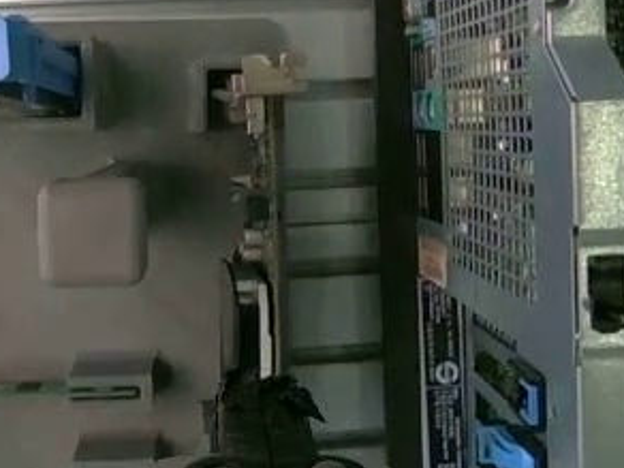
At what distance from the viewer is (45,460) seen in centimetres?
37.3

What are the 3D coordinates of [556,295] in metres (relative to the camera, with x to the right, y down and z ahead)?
(0.064, 0.016, 0.233)

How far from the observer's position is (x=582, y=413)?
22.5 cm

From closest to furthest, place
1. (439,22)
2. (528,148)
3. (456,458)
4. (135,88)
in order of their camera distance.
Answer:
(528,148), (439,22), (135,88), (456,458)

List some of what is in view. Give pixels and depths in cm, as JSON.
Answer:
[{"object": "gpu", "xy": [259, 251], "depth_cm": 30.5}]

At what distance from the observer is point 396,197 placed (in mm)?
366

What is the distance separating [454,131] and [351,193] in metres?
0.079

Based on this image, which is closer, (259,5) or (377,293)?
(259,5)

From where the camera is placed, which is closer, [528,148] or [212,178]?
[528,148]

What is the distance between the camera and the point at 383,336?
1.234 feet

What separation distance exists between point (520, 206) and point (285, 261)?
135 millimetres

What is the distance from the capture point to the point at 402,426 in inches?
15.03

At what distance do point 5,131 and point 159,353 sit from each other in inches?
4.69

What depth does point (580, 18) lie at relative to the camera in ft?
0.745

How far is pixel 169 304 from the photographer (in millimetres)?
374

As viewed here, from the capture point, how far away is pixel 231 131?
367mm

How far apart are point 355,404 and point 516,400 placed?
14.2 cm

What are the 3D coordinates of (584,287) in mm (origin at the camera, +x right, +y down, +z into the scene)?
(68, 13, 222)
